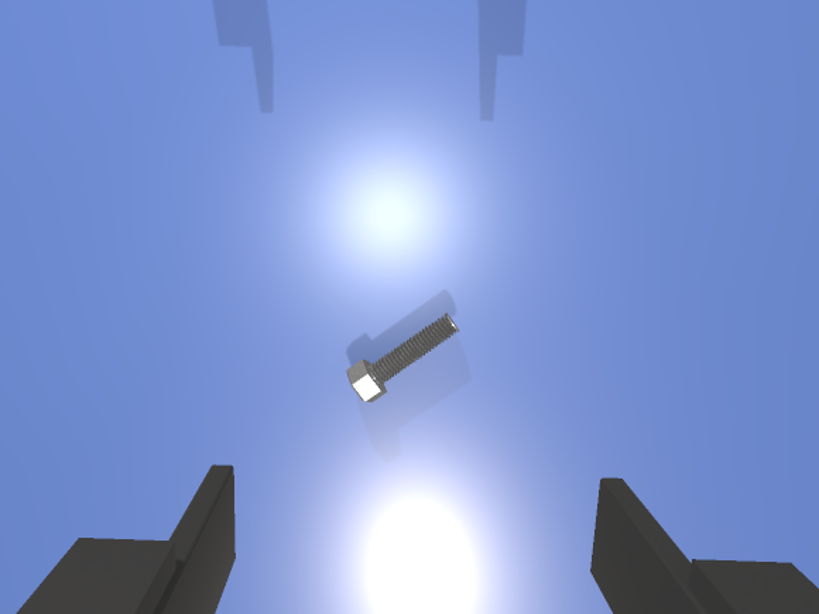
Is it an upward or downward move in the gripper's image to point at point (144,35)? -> Move the hand up.
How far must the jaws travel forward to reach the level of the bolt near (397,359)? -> 4.3 inches in the pointing direction.
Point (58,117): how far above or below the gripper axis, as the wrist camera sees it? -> Should be 3.8 inches up.
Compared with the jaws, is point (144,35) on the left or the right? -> It's left for point (144,35).
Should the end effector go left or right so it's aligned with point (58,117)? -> Left!
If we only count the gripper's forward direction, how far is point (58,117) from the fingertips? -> Estimated 4.9 inches.
